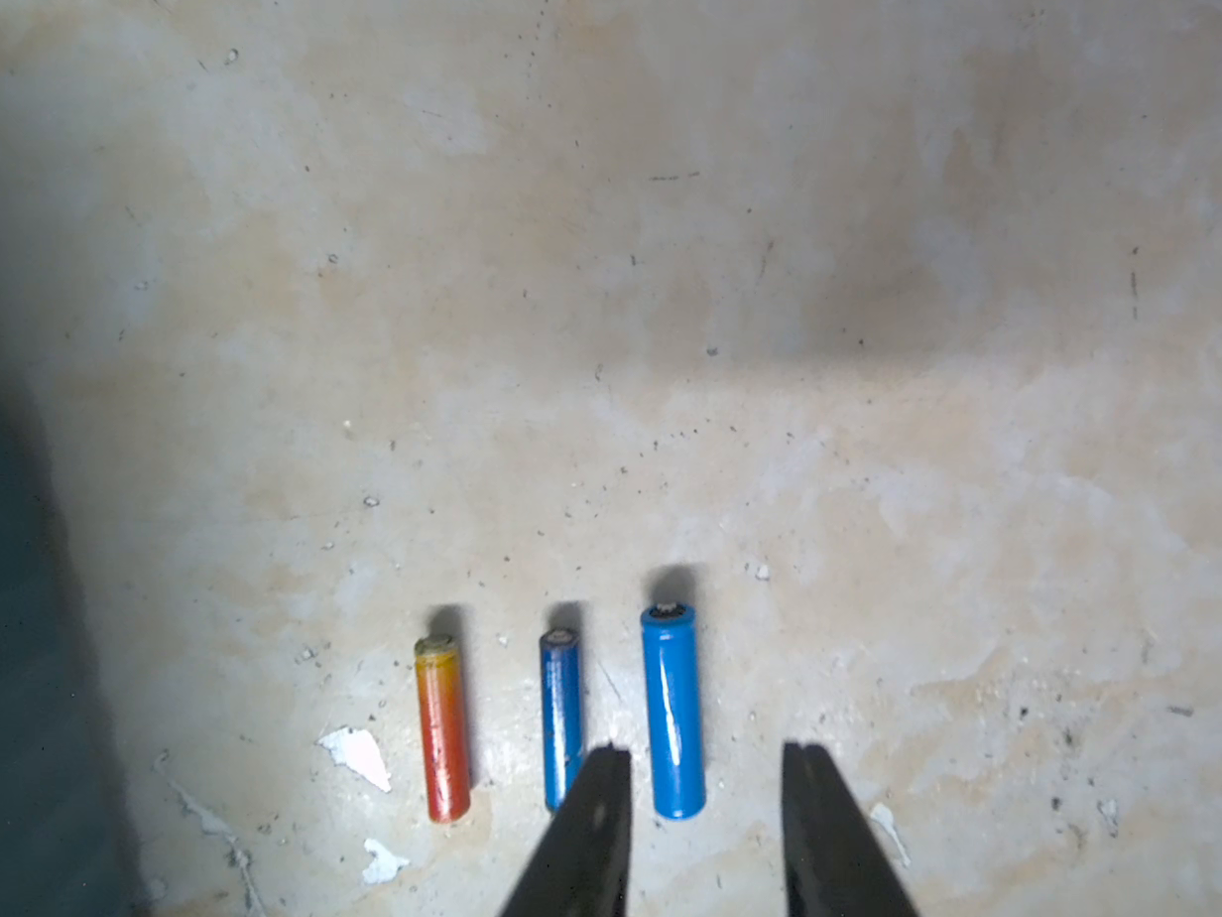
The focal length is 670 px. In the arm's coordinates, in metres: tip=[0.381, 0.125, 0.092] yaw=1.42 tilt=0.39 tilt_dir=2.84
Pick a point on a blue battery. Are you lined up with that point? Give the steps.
Blue battery: pixel (669, 626)
Going straight down, the gripper lands at: (661, 599)
Gap right in the image ≈ 0.002 m
Gap up in the image ≈ -0.005 m
Image right, in the arm's axes = (cos(yaw), sin(yaw)) = (cos(1.42), sin(1.42)) = (0.150, 0.989)
Image up, in the arm's axes = (-sin(yaw), cos(yaw)) = (-0.989, 0.150)
Move = gap right × image right + gap up × image up = 0.002 × (0.150, 0.989) + (-0.005) × (-0.989, 0.150) = (0.005, 0.001) m
Goal = tip + move = (0.381, 0.125) + (0.005, 0.001) = (0.386, 0.126) m
Length of the move = √(0.005² + 0.001²) = 0.005 m
Lined up (within 0.02 m)? 0.005 < 0.02, so yes
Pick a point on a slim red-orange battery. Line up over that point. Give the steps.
Slim red-orange battery: pixel (436, 655)
Going straight down, the gripper lands at: (661, 599)
Gap right in the image ≈ -0.055 m
Gap up in the image ≈ -0.011 m
Image right, in the arm's axes = (cos(yaw), sin(yaw)) = (cos(1.42), sin(1.42)) = (0.150, 0.989)
Image up, in the arm's axes = (-sin(yaw), cos(yaw)) = (-0.989, 0.150)
Move = gap right × image right + gap up × image up = -0.055 × (0.150, 0.989) + (-0.011) × (-0.989, 0.150) = (0.003, -0.056) m
Goal = tip + move = (0.381, 0.125) + (0.003, -0.056) = (0.384, 0.069) m
Length of the move = √(0.003² + (-0.056)²) = 0.056 m
Already lined up (within 0.02 m)? 0.056 ≥ 0.02, so no
